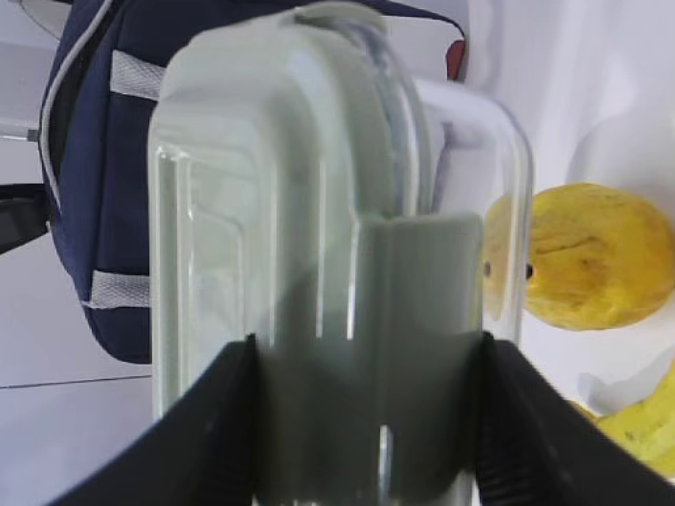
camera depth of the point at [556, 484]: 7.2 centimeters
the point at [429, 251] camera range: 9.9 centimeters
point-to-point distance the point at [134, 72]–the point at [556, 484]: 30.2 centimeters
distance camera to the point at [88, 393]: 117.2 centimeters
3D distance between the point at [429, 251] and the point at [315, 442]: 3.6 centimeters
